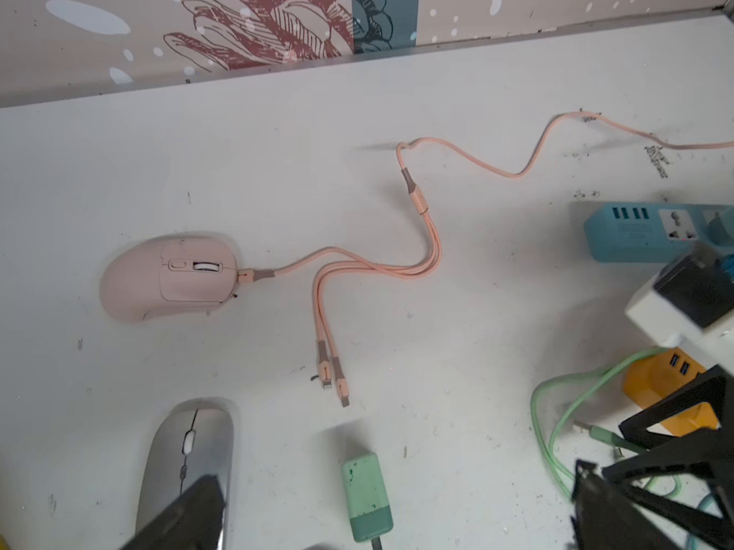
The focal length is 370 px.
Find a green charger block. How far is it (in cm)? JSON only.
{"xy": [363, 476], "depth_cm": 24.4}
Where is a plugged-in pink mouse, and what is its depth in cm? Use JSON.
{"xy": [178, 275], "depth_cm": 29.2}
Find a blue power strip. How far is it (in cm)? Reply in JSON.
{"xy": [631, 232], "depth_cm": 35.8}
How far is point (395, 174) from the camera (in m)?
0.395
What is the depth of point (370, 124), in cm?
42.0
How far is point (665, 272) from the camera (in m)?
0.197
